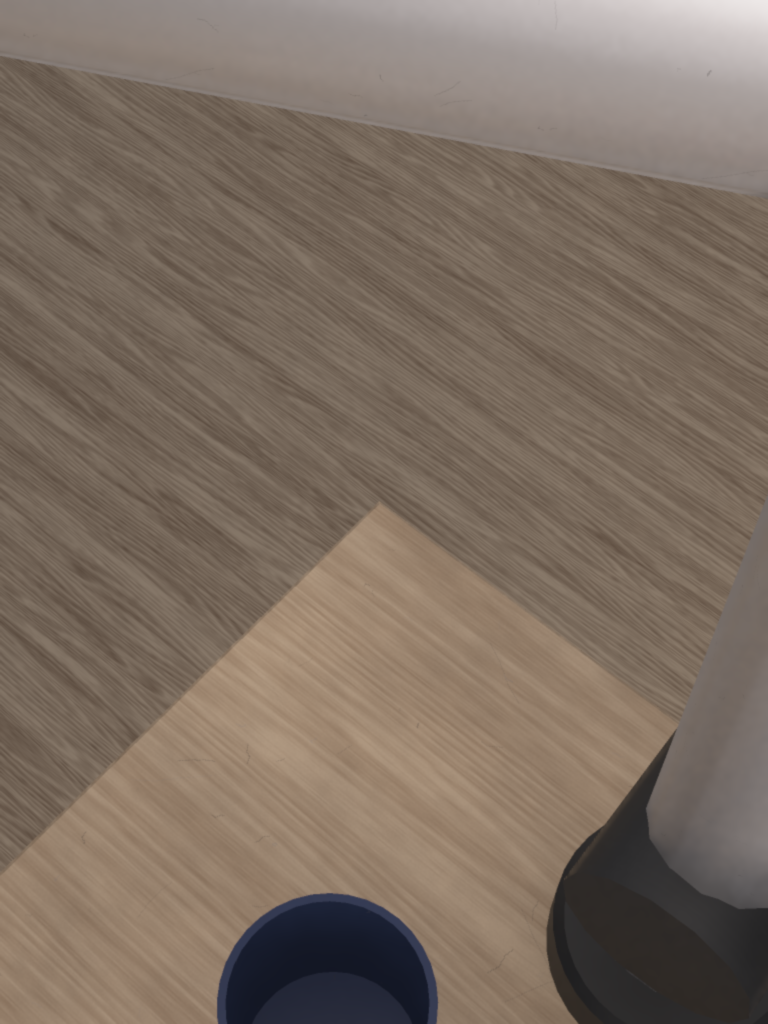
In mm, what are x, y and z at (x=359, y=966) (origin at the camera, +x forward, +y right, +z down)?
(634, -10, 181)

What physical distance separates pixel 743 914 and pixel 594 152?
0.321 meters

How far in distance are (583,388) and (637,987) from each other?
52.75 inches

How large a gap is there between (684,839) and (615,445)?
1388mm

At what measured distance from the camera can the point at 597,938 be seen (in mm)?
575

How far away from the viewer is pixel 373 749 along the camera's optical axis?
70.2 cm

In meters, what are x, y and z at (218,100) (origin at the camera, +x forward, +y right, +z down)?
(2.146, -0.223, -0.554)

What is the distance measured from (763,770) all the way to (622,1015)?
216mm

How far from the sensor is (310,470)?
6.035 feet

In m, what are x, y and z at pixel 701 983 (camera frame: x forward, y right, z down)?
(0.539, 0.107, 0.159)

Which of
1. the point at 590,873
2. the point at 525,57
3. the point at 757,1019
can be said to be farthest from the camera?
the point at 757,1019

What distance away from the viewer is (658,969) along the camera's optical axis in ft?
1.824

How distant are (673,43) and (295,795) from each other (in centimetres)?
48.9

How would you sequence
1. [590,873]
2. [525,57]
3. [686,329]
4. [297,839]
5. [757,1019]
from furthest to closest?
[686,329]
[297,839]
[757,1019]
[590,873]
[525,57]

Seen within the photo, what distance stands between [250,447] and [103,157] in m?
0.502

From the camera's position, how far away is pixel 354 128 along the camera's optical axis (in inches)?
83.56

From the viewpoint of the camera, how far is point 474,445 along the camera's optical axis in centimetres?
186.0

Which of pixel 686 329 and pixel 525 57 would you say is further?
pixel 686 329

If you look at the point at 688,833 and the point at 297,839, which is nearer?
the point at 688,833

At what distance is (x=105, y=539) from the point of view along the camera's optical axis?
1.788 meters

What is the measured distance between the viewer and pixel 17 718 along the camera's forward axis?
1.674 metres

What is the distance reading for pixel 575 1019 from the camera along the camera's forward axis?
0.637m
